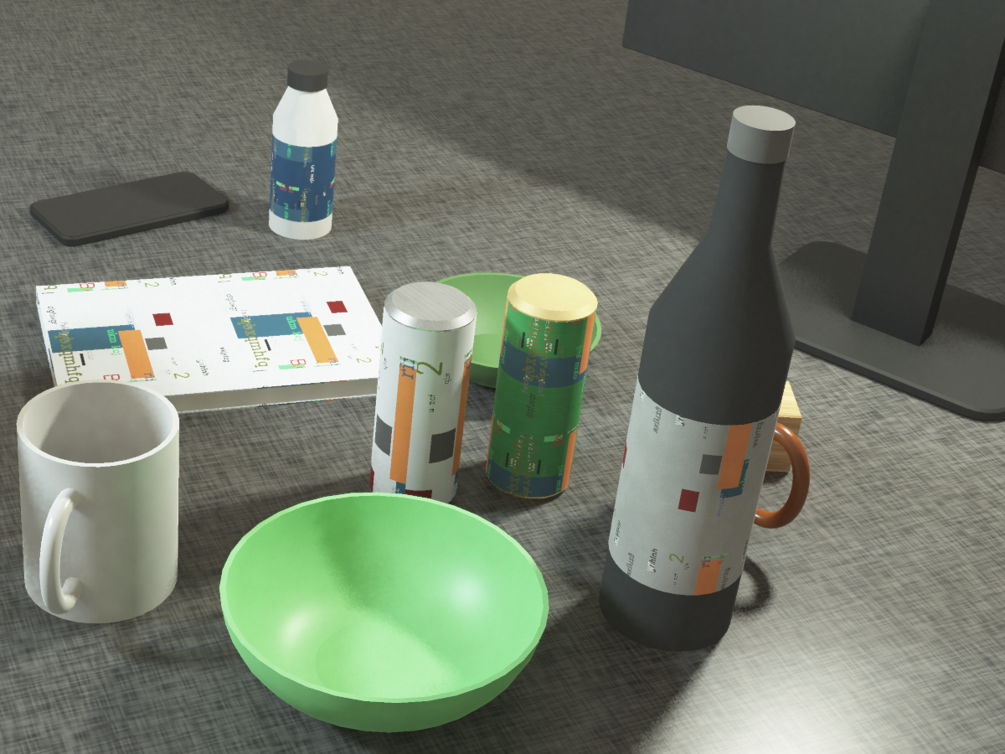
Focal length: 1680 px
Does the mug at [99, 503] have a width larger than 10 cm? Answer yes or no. no
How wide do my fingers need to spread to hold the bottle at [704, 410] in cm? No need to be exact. 7 cm
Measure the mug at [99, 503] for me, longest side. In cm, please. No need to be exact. 13 cm
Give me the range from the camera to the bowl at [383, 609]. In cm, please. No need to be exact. 92 cm
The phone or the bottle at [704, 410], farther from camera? the phone
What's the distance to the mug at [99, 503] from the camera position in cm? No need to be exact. 85 cm
